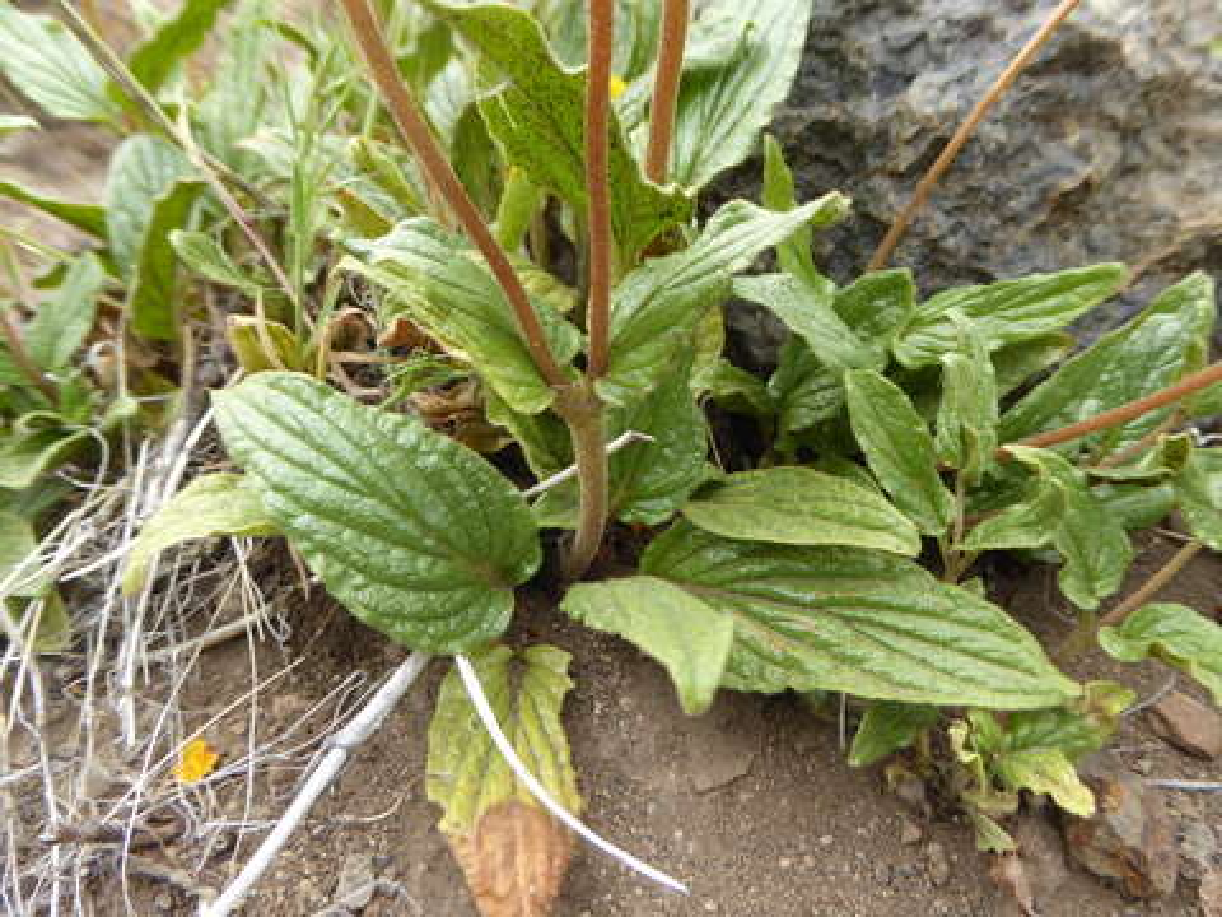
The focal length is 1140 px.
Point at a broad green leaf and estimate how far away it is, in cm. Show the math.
Location: (856, 625)
Edge pixels: (642, 564), (1075, 686)
Apparent size = sqrt((1075 - 642)^2 + (686 - 564)^2) = 450 px
Physical size: about 7.4 cm
Depth = focal length * physical size / apparent size = 1140 * 7.4 / 450 = 18.7 cm
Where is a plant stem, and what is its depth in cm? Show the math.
Location: (589, 475)
Edge pixels: (586, 388), (586, 569)
Apparent size = 569 - 388 = 181 px
Physical size: about 3.0 cm
Depth = focal length * physical size / apparent size = 1140 * 3.0 / 181 = 18.9 cm
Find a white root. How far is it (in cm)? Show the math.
Location: (540, 790)
Edge pixels: (454, 658), (681, 892)
Apparent size = sqrt((681 - 454)^2 + (892 - 658)^2) = 326 px
Physical size: about 5.5 cm
Depth = focal length * physical size / apparent size = 1140 * 5.5 / 326 = 19.2 cm
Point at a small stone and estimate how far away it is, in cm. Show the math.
Location: (1123, 831)
Edge pixels: (1088, 760), (1157, 895)
Apparent size = sqrt((1157 - 1088)^2 + (895 - 760)^2) = 152 px
Physical size: about 2.6 cm
Depth = focal length * physical size / apparent size = 1140 * 2.6 / 152 = 19.5 cm
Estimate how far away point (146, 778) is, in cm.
20.6
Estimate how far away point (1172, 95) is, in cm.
22.8
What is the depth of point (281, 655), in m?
0.225
